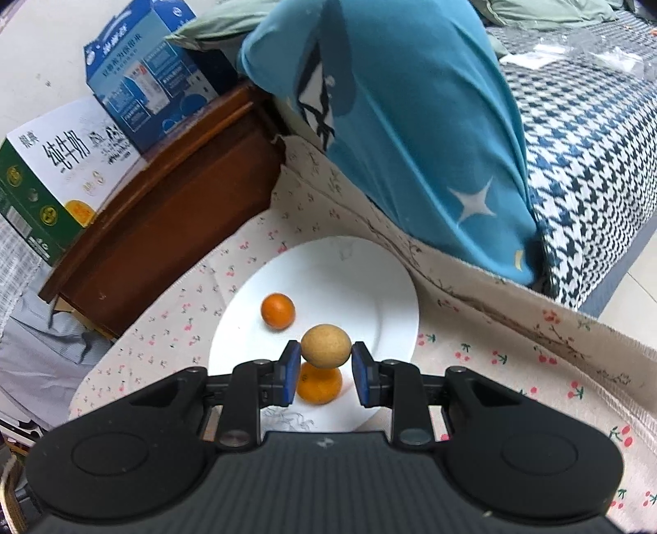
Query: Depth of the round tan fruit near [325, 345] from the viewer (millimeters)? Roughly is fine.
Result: approx. 140 millimetres
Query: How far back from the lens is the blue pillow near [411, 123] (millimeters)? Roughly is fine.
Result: approx. 110 millimetres
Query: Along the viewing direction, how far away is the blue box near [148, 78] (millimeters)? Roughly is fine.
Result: approx. 409 millimetres
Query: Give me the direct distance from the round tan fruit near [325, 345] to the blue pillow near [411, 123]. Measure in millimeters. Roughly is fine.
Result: approx. 105 millimetres
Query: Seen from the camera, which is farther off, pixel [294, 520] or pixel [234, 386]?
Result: pixel [234, 386]
